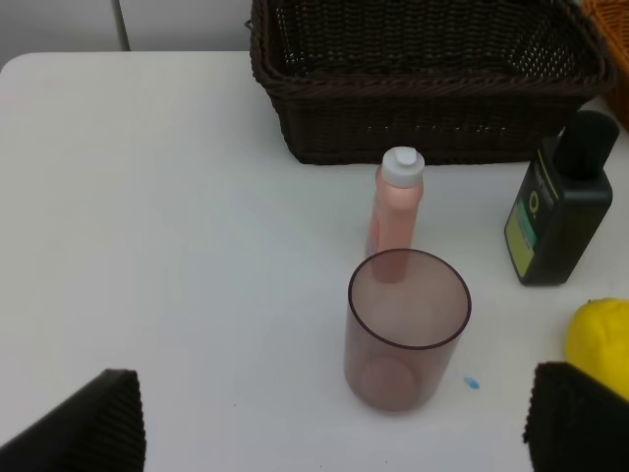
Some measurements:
The horizontal direction the lemon must move in the image to reach the dark brown wicker basket @ (464, 81) is left.
In this photo, the way the dark green bottle @ (562, 206) must go, left or right, to reach the pink bottle @ (400, 172) is left.
Toward the dark brown wicker basket @ (464, 81), the lemon must move in the image in this vertical direction: up.
